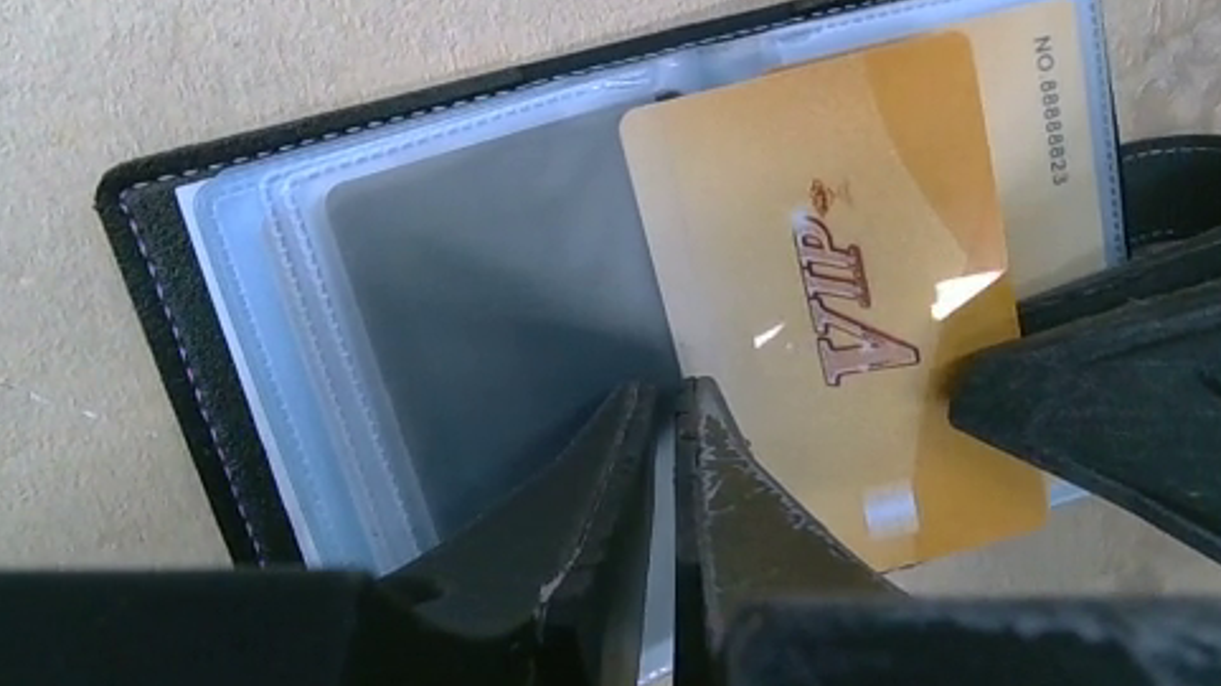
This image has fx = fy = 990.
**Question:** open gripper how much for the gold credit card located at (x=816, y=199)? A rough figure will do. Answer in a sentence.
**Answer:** The width of the gold credit card located at (x=816, y=199) is 2 in.

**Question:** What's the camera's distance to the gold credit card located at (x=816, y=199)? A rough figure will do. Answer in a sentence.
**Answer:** From where the picture was taken, the gold credit card located at (x=816, y=199) is about 6 in away.

